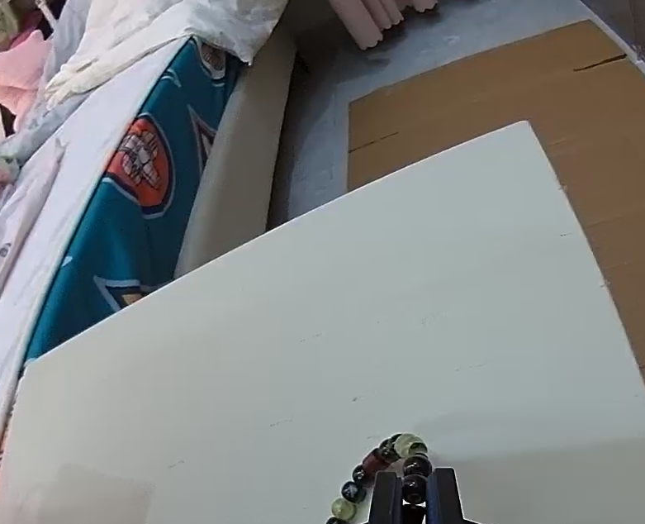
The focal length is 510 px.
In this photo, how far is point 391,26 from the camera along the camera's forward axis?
5.035 ft

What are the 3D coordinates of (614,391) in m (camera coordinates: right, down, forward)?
(0.093, 0.039, 0.140)

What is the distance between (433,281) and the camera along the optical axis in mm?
212

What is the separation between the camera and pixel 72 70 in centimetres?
127.7

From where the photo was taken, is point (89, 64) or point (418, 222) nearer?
point (418, 222)

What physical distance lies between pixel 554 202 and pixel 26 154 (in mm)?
1396

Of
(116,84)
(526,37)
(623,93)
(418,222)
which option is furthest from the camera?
(526,37)

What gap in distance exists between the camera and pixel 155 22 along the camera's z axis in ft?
3.508

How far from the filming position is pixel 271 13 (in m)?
1.130

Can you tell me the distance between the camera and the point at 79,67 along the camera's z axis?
1.251 metres

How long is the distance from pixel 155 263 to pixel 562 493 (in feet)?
2.037

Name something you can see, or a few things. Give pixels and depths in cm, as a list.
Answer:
- bed (138, 178): 68.3 cm

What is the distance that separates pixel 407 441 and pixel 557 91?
40.25 inches

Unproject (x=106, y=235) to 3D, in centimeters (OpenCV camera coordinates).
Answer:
(-26.6, -4.1, 58.7)

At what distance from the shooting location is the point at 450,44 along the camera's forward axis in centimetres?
131.9

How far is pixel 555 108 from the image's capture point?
36.78 inches

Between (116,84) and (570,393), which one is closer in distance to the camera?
(570,393)

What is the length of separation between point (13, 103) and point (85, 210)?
1.546m
